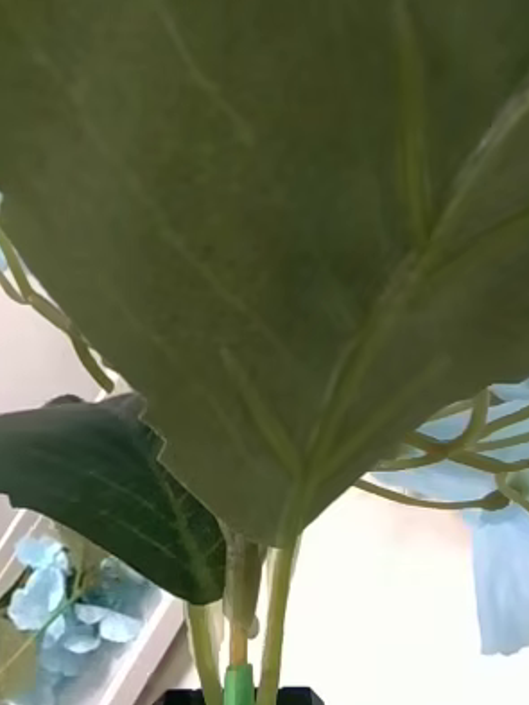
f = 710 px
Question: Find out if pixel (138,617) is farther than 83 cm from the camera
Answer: No.

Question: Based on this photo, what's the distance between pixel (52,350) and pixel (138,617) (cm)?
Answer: 169.3 cm.

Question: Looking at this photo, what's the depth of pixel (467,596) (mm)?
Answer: 409 mm.

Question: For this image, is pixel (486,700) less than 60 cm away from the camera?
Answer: Yes.

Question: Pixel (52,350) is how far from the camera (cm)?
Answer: 221.4 cm.

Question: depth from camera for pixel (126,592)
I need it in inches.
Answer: 25.2 in.

